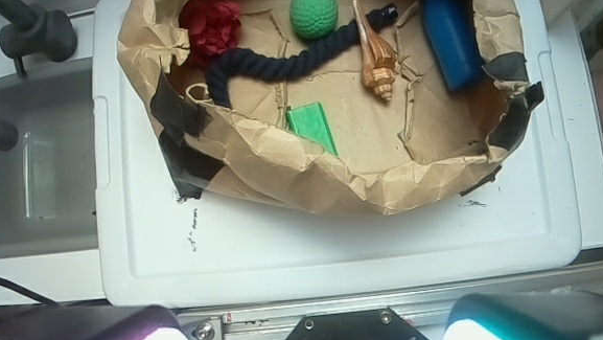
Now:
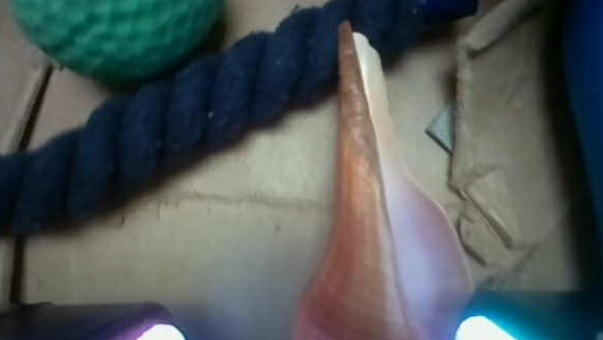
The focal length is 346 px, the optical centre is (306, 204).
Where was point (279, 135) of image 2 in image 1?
[349, 52]
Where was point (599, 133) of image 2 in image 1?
[431, 40]
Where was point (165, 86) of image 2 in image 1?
[324, 41]
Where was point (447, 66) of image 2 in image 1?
[394, 30]
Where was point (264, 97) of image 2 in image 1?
[347, 42]
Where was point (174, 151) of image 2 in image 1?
[327, 57]
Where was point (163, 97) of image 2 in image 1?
[324, 44]
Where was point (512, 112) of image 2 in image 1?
[413, 40]
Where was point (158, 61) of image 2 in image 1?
[324, 35]
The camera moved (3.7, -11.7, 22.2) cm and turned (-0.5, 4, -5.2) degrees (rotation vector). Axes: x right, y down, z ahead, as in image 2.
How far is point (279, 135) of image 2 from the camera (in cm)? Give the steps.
Same point in image 1: (349, 52)
Lens distortion: small
Without the rotation = (349, 52) rotated by (0.5, -4, 5.2) degrees = (338, 53)
Parallax in y = 53 - 135 = -82 px
Pixels from centre = 53 - 204 = -151 px
Depth = (focal length * move down - pixels from centre * move ahead) / parallax = (346 * (-11.7) - (-151) * 22.2) / (-82) = (-4048.2 - (-3352.2)) / (-82) = -696 / (-82) = 8.5 cm
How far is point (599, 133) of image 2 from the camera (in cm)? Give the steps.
Same point in image 1: (431, 40)
Lens distortion: too large to triangulate
Depth: about 6.7 cm
